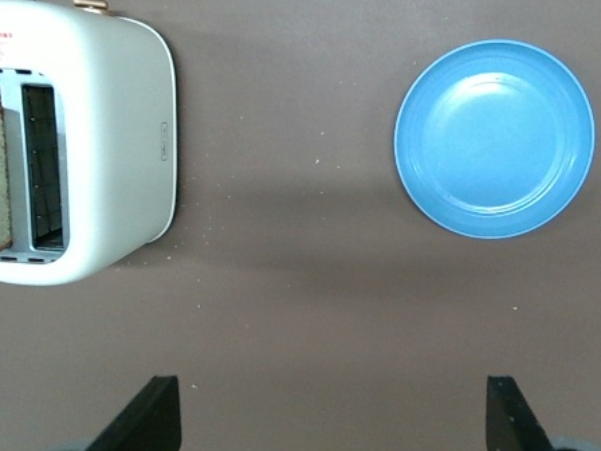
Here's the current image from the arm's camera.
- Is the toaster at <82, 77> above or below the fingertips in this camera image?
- The toaster at <82, 77> appears above the fingertips in the camera image.
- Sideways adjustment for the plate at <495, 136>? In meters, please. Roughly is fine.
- 0.14 m to the right.
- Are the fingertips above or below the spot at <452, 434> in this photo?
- The fingertips appear above the spot at <452, 434> in the photo.
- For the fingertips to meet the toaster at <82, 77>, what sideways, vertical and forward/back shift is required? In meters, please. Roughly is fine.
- Roughly 0.20 m to the left, 0.13 m up and 0.23 m forward.
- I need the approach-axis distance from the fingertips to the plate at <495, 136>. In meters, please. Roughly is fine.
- Around 0.38 m to go.
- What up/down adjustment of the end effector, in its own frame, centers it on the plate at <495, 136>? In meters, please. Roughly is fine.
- The plate at <495, 136> is 0.08 m up.
